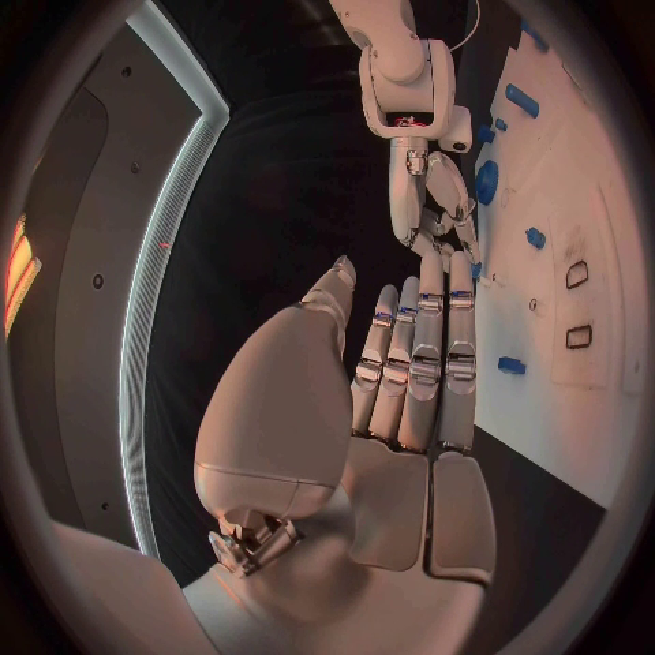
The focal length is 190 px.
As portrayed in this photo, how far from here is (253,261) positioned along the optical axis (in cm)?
69.0

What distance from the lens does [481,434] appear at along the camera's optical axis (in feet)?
0.526

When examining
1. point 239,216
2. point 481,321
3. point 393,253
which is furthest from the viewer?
point 239,216

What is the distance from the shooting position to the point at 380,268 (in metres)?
0.581

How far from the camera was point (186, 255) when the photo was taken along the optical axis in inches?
32.09

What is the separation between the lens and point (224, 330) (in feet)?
2.241

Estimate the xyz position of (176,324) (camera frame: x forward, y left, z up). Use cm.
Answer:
(76.7, 80.0, 1.7)

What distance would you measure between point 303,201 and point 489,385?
0.745m

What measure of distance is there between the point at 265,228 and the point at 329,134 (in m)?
0.486

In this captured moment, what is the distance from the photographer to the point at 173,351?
29.60 inches

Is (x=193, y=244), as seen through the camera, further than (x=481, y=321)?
Yes

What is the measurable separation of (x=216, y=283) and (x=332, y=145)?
28.35 inches

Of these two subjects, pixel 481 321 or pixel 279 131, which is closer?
pixel 481 321

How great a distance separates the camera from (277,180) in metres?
0.720

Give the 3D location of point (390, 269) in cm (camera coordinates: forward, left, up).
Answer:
(57.7, -19.6, 15.3)

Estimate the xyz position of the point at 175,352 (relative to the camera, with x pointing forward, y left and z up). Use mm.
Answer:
(748, 794, -100)

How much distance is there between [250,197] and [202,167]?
2.285 feet

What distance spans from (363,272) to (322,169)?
420 mm

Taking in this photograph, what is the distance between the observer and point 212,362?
682 millimetres

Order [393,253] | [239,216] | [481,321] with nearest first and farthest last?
[481,321], [393,253], [239,216]

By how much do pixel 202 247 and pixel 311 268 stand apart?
24.85 inches

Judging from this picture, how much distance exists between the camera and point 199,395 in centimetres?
68.1

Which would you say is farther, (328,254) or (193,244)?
(193,244)
